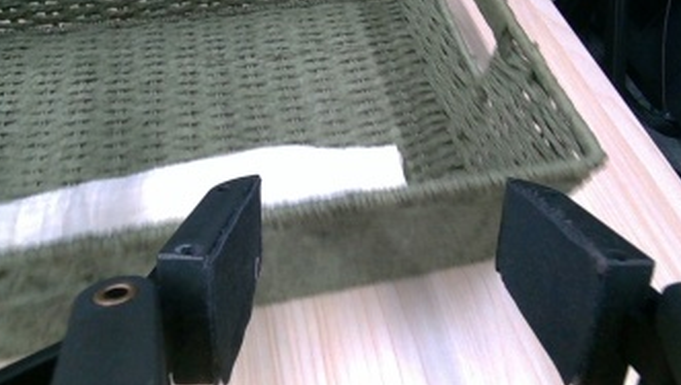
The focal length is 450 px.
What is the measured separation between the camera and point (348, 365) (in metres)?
0.252

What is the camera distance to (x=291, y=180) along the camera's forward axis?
298 mm

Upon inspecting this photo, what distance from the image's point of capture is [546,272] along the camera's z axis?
8.6cm

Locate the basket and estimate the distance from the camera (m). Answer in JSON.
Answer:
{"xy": [476, 83], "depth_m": 0.272}

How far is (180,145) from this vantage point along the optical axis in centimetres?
30.9

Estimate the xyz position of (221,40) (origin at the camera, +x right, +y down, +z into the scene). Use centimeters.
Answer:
(-9.8, -12.5, 35.9)

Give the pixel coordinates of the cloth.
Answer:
(210, 184)

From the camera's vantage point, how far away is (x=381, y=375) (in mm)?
250

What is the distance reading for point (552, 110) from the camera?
0.205 meters

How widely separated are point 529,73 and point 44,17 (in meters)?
0.358

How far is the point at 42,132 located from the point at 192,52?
0.123 metres

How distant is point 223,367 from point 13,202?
277mm

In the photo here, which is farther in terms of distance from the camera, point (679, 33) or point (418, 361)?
point (679, 33)

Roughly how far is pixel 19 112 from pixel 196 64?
5.07 inches

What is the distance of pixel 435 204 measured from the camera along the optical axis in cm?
17.9

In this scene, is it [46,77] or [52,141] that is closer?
[52,141]

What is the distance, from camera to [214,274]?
0.070 m

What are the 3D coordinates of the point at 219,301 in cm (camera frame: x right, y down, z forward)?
(-2.0, 1.7, 7.2)

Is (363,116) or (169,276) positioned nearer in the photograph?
(169,276)
